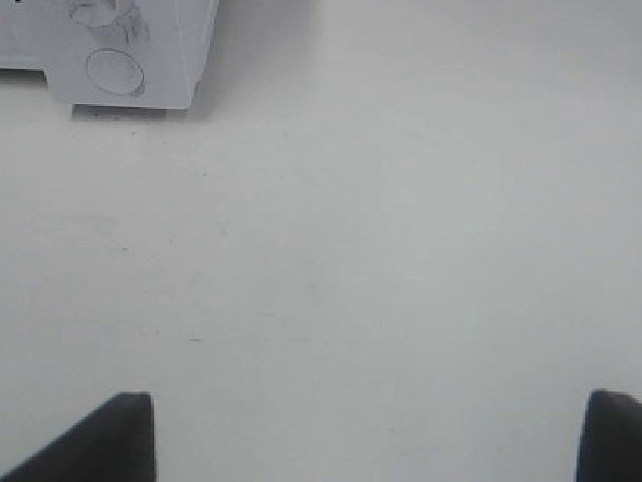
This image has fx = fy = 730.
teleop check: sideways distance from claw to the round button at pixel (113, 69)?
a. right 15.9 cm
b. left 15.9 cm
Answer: b
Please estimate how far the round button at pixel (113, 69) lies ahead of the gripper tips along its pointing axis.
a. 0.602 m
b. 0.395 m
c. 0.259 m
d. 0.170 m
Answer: b
